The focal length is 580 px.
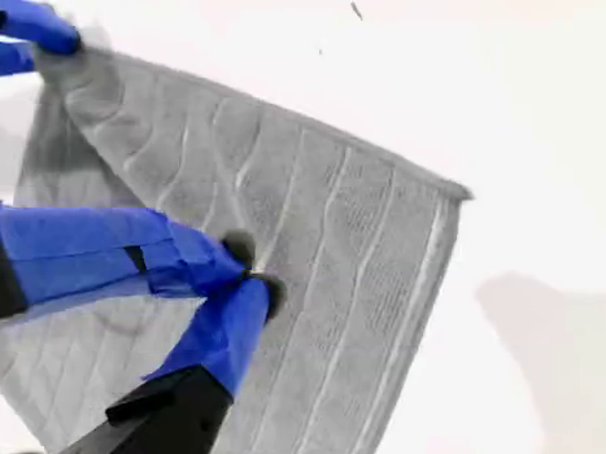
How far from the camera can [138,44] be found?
1.016ft

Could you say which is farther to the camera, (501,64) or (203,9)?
(203,9)

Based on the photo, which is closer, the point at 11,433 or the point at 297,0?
the point at 297,0

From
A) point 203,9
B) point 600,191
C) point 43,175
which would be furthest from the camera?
point 43,175

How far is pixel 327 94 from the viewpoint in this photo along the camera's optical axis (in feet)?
0.795

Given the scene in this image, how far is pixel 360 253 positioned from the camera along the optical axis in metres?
0.237

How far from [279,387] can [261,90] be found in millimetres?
135

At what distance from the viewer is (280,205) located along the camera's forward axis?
0.257 m

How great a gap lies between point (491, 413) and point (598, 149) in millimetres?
101

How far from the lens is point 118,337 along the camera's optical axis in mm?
346

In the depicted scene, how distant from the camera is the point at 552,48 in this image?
19.1 cm

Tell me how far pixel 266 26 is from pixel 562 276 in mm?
159

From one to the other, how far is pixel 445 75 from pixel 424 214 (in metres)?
0.051

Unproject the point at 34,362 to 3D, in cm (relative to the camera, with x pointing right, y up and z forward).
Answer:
(-18.5, -9.3, 40.7)

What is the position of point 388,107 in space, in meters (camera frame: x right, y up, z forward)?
(0.033, 0.046, 0.227)

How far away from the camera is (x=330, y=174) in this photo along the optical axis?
24.3cm

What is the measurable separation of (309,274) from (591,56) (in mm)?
133

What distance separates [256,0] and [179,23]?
0.164 feet

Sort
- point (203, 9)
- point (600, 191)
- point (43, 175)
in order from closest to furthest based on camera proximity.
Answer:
point (600, 191), point (203, 9), point (43, 175)

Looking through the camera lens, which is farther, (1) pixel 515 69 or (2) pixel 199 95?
(2) pixel 199 95

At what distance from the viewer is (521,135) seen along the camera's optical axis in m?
0.199

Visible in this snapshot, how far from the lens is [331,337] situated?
0.249 metres

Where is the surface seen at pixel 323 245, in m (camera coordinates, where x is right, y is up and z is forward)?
(0.009, -0.008, 0.246)
